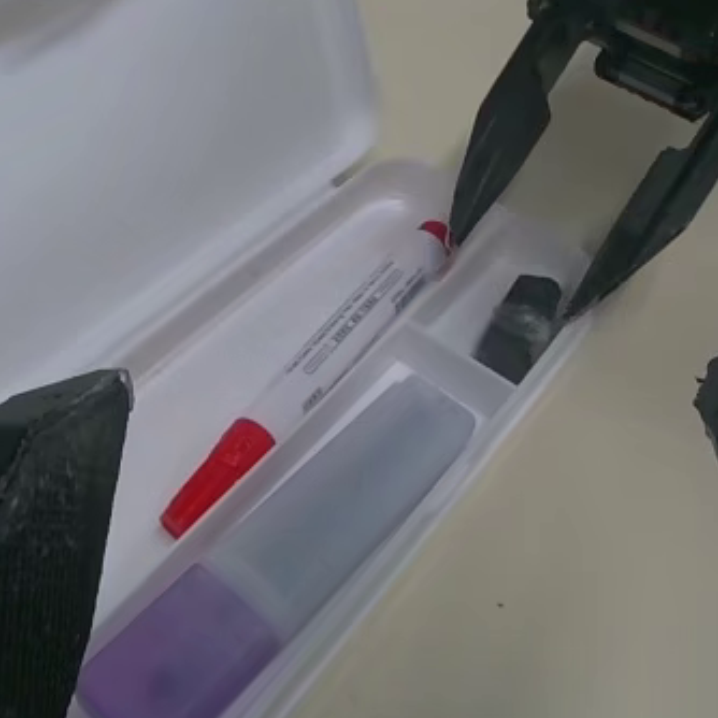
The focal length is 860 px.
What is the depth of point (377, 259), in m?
0.269
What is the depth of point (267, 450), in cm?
21.6
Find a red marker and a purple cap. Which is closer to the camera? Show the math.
Red marker: at (368, 310), depth ≈ 25.5 cm
Purple cap: at (196, 648), depth ≈ 18.3 cm
Depths: 18.3 < 25.5
Closer: purple cap
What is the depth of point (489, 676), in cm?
18.9
